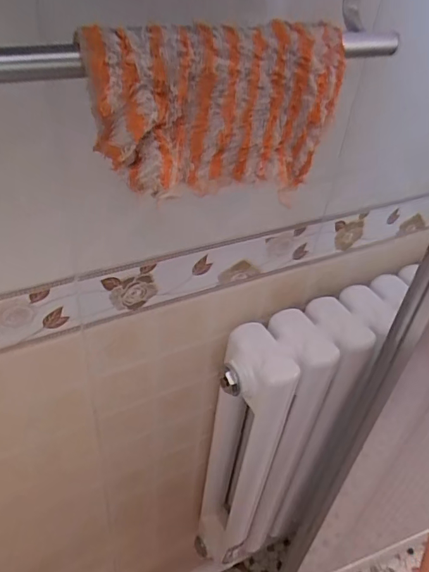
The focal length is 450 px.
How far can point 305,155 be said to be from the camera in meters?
0.319

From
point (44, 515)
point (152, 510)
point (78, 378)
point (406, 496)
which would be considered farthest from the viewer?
point (406, 496)

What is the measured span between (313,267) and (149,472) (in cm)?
41.1

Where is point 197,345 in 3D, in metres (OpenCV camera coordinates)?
(-0.023, 0.077, 0.588)

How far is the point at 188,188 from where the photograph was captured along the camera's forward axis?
0.291 meters

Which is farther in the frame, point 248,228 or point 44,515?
point 44,515

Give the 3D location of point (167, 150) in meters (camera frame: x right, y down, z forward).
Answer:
(-0.027, -0.078, 0.262)

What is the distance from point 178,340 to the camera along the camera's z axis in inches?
22.14

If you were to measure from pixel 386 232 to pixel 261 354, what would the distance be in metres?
0.273

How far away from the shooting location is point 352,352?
55.4cm

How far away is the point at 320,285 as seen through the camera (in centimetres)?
64.9

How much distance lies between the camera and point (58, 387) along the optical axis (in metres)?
0.500

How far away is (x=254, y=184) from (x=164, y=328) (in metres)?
0.270

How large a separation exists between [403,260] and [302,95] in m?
0.491

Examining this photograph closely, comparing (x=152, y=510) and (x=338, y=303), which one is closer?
(x=338, y=303)

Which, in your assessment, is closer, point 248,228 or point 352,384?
point 248,228

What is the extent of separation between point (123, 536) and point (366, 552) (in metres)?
0.686

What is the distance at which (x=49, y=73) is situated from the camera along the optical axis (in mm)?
224

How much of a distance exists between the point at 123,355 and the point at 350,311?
0.304m

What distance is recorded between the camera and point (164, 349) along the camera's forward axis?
0.557m

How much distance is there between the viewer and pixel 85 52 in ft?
0.732

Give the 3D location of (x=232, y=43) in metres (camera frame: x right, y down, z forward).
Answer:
(0.010, -0.136, 0.255)

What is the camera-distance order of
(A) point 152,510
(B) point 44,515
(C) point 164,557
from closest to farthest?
(B) point 44,515 → (A) point 152,510 → (C) point 164,557
